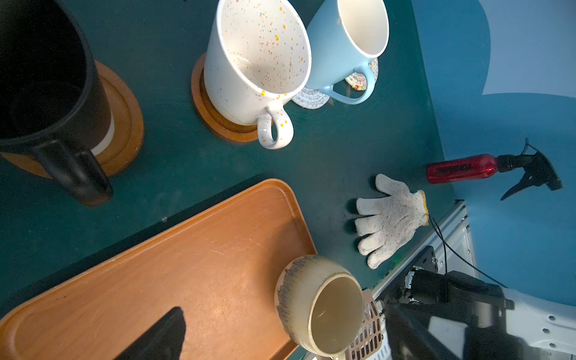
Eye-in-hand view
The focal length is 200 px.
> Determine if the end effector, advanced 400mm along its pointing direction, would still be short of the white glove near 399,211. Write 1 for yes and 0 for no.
0
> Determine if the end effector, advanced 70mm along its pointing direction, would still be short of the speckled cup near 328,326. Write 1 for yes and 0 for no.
1
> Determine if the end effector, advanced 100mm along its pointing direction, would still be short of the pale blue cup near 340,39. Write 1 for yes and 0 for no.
1
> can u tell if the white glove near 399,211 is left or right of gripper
right
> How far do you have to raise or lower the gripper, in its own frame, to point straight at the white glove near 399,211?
Go 12.4cm down.
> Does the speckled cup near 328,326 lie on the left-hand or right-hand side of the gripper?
Right, no doubt.
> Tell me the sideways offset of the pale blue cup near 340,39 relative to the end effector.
Roughly 6.3cm right.
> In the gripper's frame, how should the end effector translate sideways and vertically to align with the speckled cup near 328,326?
It's 5.9cm right and 16.9cm down.
